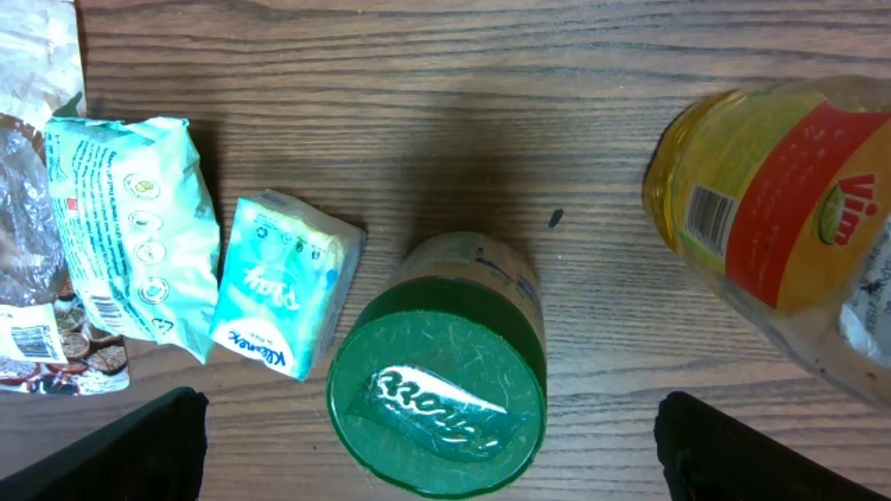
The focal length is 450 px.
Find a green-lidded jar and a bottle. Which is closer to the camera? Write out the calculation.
Green-lidded jar: pixel (437, 402), depth ≈ 12.7 cm
Bottle: pixel (769, 180), depth ≈ 10.1 cm
Comparison: 10.1 < 12.7
Closer: bottle
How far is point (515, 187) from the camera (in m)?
0.19
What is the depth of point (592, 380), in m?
0.21
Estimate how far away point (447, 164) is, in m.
0.19
